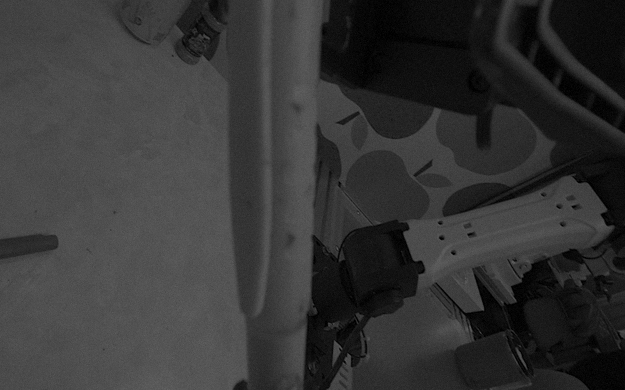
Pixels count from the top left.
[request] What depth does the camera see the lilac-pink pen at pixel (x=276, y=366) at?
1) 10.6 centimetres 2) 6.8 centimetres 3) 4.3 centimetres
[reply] 2) 6.8 centimetres
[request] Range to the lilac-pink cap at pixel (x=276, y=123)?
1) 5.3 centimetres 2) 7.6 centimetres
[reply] 1) 5.3 centimetres
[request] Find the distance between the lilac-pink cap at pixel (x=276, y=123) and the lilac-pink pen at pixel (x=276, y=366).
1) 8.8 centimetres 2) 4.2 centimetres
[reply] 2) 4.2 centimetres
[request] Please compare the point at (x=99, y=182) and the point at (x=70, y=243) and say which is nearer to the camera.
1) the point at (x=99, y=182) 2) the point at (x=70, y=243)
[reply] 2) the point at (x=70, y=243)
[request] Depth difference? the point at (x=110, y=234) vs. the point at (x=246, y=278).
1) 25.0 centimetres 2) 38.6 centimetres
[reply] 1) 25.0 centimetres
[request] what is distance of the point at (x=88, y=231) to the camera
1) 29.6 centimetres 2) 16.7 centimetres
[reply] 1) 29.6 centimetres
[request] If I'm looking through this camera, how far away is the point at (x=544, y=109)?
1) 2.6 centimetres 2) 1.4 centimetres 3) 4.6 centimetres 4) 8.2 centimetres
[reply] 4) 8.2 centimetres
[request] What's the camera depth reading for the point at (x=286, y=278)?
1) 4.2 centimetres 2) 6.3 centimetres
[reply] 2) 6.3 centimetres
